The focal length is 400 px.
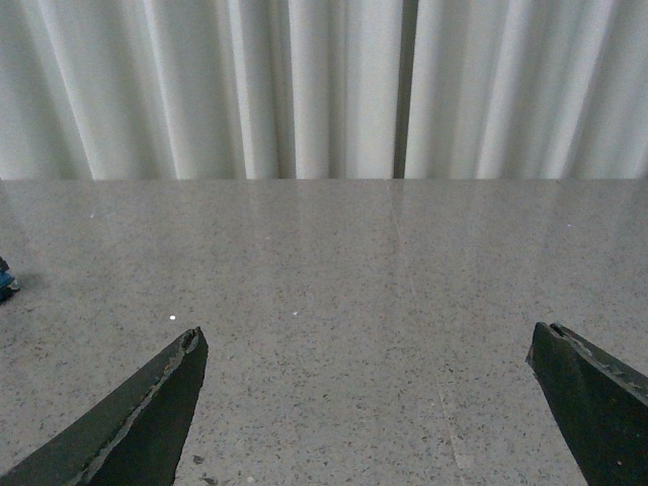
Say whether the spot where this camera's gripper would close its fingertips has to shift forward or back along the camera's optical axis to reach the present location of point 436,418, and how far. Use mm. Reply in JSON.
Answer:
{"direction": "forward", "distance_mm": 164}

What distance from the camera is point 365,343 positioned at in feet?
1.072

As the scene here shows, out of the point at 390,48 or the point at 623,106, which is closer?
the point at 390,48

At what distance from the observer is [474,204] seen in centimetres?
56.3

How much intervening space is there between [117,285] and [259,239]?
0.525 feet

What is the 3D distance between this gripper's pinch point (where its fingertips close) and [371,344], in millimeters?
235

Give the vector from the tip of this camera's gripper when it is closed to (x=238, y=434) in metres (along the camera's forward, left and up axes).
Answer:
(0.156, 0.063, -0.097)

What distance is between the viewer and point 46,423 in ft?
0.870

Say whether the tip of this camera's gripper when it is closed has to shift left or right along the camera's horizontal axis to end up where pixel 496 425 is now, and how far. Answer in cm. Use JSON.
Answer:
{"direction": "right", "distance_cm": 10.4}

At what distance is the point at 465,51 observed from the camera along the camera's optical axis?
59.1 cm

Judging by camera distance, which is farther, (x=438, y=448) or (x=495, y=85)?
(x=495, y=85)

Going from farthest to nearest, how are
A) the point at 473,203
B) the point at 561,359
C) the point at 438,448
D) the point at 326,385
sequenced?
the point at 473,203 → the point at 326,385 → the point at 438,448 → the point at 561,359

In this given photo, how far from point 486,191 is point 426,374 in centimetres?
38.9

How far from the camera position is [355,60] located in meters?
0.600

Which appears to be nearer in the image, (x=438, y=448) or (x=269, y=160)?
(x=438, y=448)

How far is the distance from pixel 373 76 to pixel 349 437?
20.36 inches

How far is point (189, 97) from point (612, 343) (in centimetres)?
62.0

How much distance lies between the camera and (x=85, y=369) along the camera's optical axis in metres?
0.307

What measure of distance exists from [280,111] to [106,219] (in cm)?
30.8

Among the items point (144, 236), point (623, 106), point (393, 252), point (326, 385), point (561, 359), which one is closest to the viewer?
point (561, 359)

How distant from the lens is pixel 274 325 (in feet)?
1.142

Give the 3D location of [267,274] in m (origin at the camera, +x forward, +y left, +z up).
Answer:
(0.415, 0.058, -0.028)

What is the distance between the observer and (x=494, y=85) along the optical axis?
601 mm

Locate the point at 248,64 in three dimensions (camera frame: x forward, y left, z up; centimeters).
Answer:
(58.6, 11.1, 26.8)

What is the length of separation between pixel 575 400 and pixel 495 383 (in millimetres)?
227

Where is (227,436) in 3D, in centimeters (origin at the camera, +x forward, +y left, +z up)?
(25.6, 6.2, -12.1)

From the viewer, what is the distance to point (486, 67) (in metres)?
0.597
